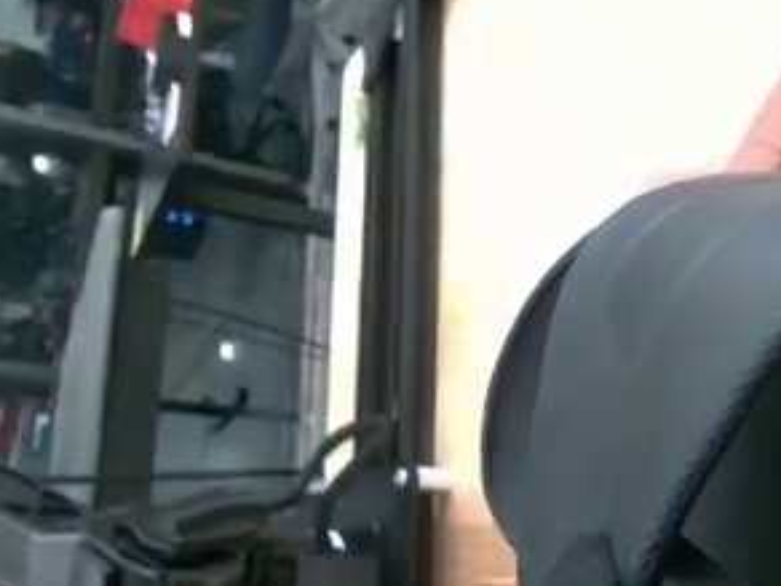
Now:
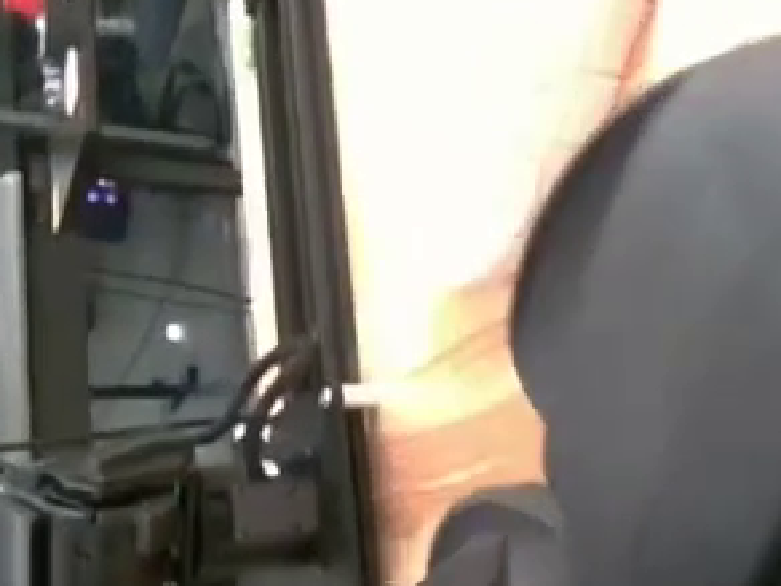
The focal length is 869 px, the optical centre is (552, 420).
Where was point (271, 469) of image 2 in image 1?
[336, 541]
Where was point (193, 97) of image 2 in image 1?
[280, 133]
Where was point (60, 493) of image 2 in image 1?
[134, 548]
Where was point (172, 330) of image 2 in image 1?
[225, 349]
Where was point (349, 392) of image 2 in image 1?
[423, 474]
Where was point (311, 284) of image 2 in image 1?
[397, 361]
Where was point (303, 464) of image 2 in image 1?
[367, 538]
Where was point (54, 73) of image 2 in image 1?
[157, 102]
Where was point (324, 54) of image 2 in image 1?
[438, 142]
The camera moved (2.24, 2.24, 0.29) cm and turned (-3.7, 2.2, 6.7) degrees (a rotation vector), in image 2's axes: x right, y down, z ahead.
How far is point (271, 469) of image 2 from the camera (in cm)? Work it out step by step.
Same point in image 1: (336, 541)
Lens distortion: small
With the camera's turn undone = (336, 541) rotated by (3.7, -2.2, -6.7) degrees = (315, 512)
Disparity in x = 315 − 271 = 44 px
Pixels from centre = 315 − 552 = -237 px
Depth = (focal length × move right − pixels from centre × move ahead) ÷ disparity = (869 × 2.24 − (-237) × 0.29) ÷ 44 = (1946.56 − (-68.73)) ÷ 44 = 2015.29 ÷ 44 = 45.8 cm
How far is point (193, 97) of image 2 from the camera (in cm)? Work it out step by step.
Same point in image 1: (280, 133)
Lens distortion: small
With the camera's turn undone = (280, 133) rotated by (3.7, -2.2, -6.7) degrees = (200, 102)
Disparity in x = 200 − 193 = 7 px, too small to triangulate
Depth by eye ≈ 333.5 cm
